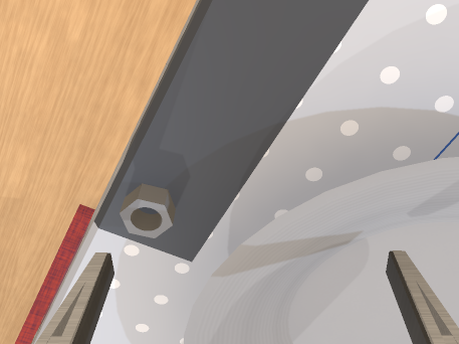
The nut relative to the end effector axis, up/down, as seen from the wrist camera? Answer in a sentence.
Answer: According to the wrist camera, the nut sits relative to the claw's center line at 5 mm up.
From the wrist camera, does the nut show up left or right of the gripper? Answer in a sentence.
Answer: Relative to the gripper, the nut is on the left.
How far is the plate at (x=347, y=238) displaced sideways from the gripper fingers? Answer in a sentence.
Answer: The off-center distance of the plate from the gripper centerline is 27 mm right.
